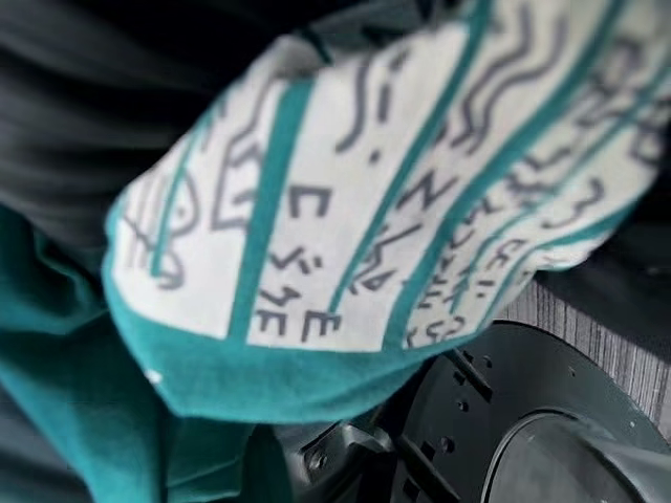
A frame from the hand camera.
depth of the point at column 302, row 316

Roughly 65 millimeters from the viewpoint.

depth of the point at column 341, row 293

Roughly 64 millimeters from the viewpoint.

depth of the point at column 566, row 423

Roughly 266 millimeters from the viewpoint.

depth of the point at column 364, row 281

Roughly 64 millimeters from the viewpoint.

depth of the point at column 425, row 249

Roughly 63 millimeters from the viewpoint.

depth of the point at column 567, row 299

Roughly 75 millimeters from the viewpoint.

